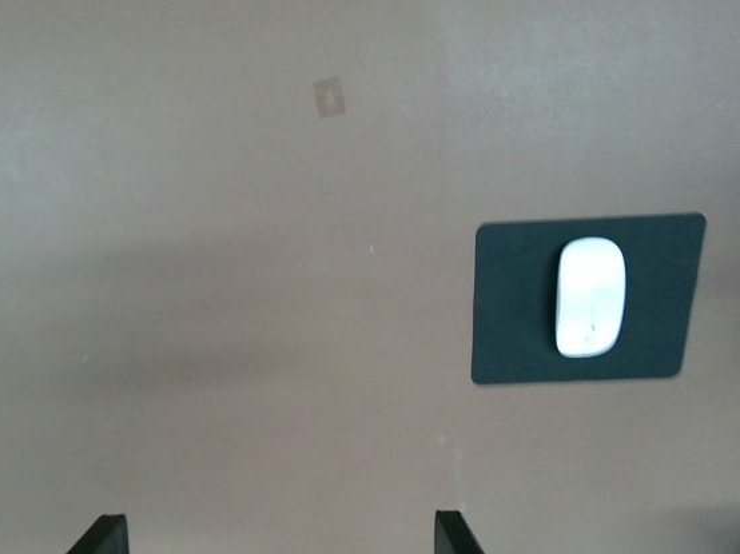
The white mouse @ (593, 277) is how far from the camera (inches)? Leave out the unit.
18.3
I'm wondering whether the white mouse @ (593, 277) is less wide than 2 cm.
No
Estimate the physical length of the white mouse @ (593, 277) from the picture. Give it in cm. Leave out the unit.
11.0
